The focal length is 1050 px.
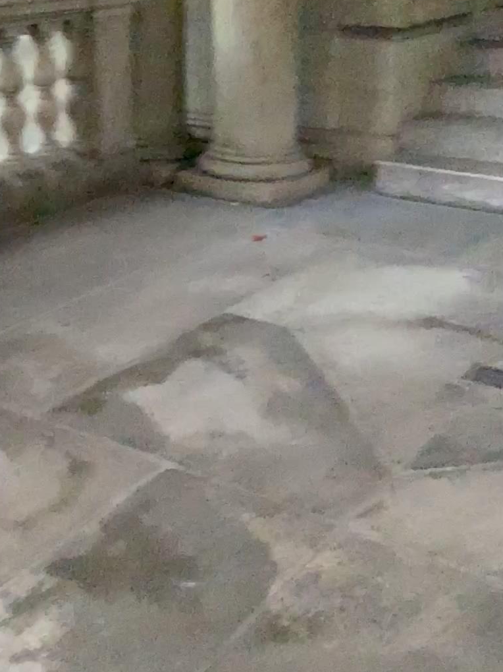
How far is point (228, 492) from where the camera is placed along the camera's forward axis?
8.67 feet

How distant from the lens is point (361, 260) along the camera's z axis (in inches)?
168

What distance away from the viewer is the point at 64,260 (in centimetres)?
420

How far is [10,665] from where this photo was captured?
203 centimetres

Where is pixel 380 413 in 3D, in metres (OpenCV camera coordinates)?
(0.37, 0.22, 3.05)

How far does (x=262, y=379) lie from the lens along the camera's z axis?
3.26m

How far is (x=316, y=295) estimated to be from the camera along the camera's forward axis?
12.8 feet

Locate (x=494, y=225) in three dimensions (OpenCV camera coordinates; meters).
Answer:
(1.07, -0.49, 4.67)

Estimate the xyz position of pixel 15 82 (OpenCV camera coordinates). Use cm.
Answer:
(-107, -115, 465)

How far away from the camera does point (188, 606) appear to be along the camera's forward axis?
2216 mm

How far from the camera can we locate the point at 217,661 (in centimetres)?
206

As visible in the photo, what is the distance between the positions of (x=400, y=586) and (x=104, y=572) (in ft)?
2.10

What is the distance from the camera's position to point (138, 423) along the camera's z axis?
117 inches
